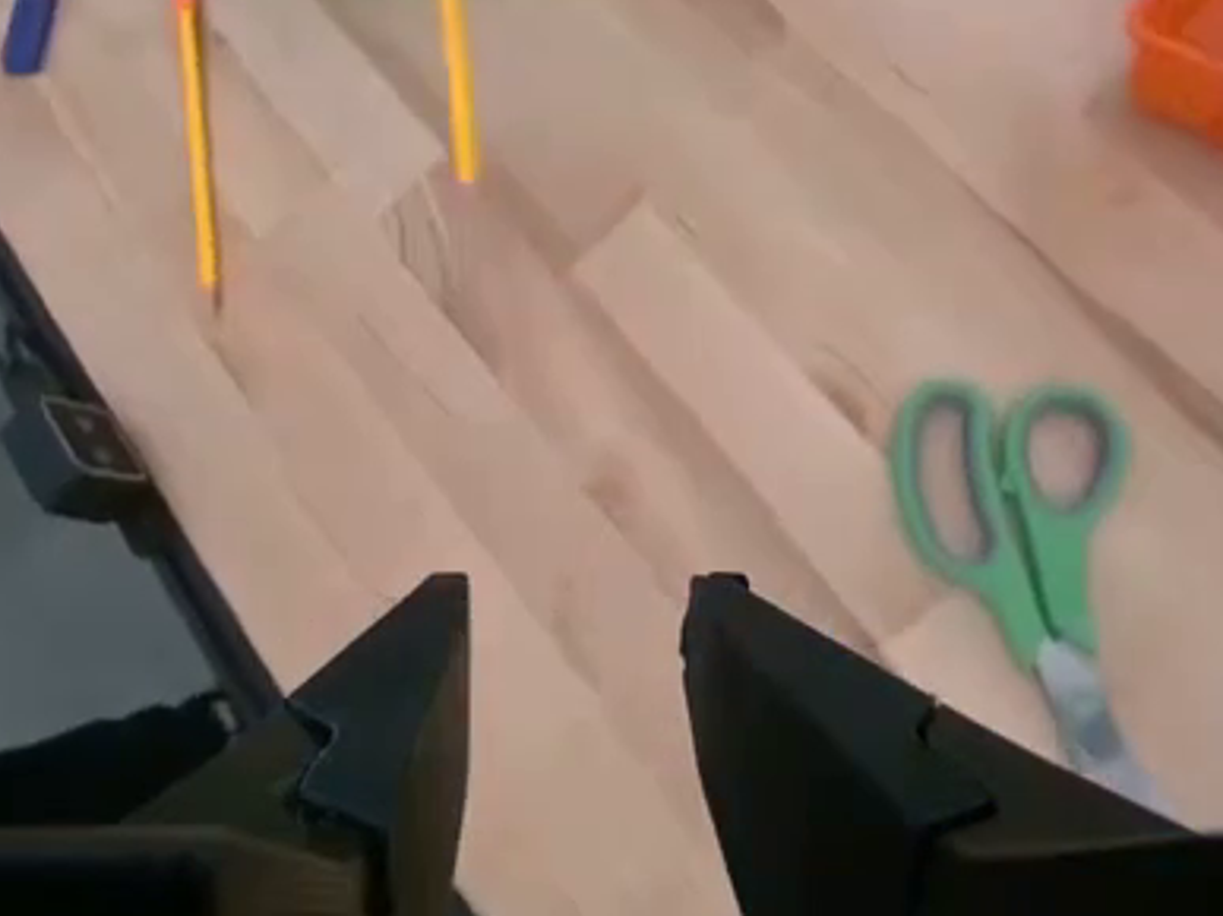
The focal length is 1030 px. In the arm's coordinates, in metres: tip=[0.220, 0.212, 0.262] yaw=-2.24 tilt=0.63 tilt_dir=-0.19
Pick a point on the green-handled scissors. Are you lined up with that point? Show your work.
Green-handled scissors: at (1022, 573)
Going straight down, the gripper lands at: (769, 635)
Gap right in the image ~ 0.085 m
Gap up in the image ~ 0.020 m
Image right, in the arm's axes = (cos(yaw), sin(yaw)) = (cos(-2.24), sin(-2.24)) = (-0.620, -0.784)
Image up, in the arm's axes = (-sin(yaw), cos(yaw)) = (0.784, -0.620)
Move = gap right * image right + gap up * image up = 0.085 * (-0.620, -0.784) + 0.020 * (0.784, -0.620) = (-0.037, -0.079) m
Goal = tip + move = (0.220, 0.212) + (-0.037, -0.079) = (0.183, 0.133) m
Length of the move = sqrt((-0.037)**2 + (-0.079)**2) = 0.087 m
Lined up (within 0.02 m)? 0.087 >= 0.02, so no
